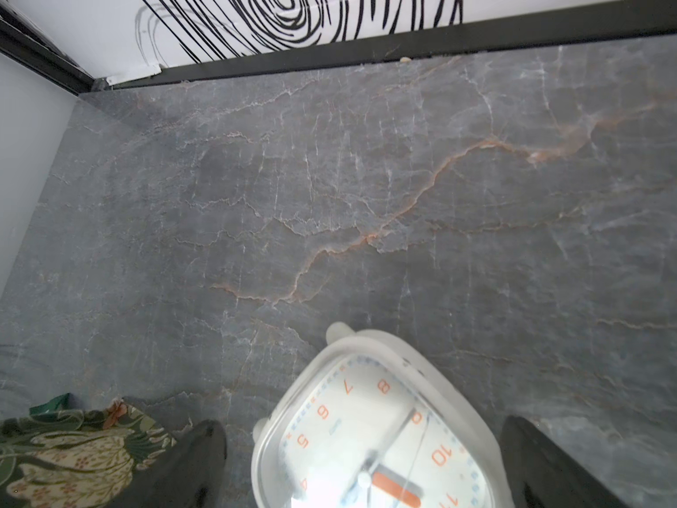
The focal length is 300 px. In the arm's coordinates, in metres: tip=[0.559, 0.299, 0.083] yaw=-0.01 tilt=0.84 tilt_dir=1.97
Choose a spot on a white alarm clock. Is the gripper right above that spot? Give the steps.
White alarm clock: at (373, 449)
Spot straight below the gripper: (391, 418)
Offset right in the image ≈ -0.009 m
Offset up in the image ≈ -0.011 m
Image right, in the arm's axes = (cos(yaw), sin(yaw)) = (cos(-0.01), sin(-0.01)) = (1.000, -0.010)
Image up, in the arm's axes = (-sin(yaw), cos(yaw)) = (0.010, 1.000)
Move = offset right * image right + offset up * image up = -0.009 * (1.000, -0.010) + (-0.011) * (0.010, 1.000) = (-0.009, -0.011) m
New position = tip + move = (0.559, 0.299) + (-0.009, -0.011) = (0.550, 0.288) m
Distance to move = sqrt((-0.009)^2 + (-0.011)^2) = 0.014 m
Lined up (within 0.02 m)? 0.014 < 0.02, so yes
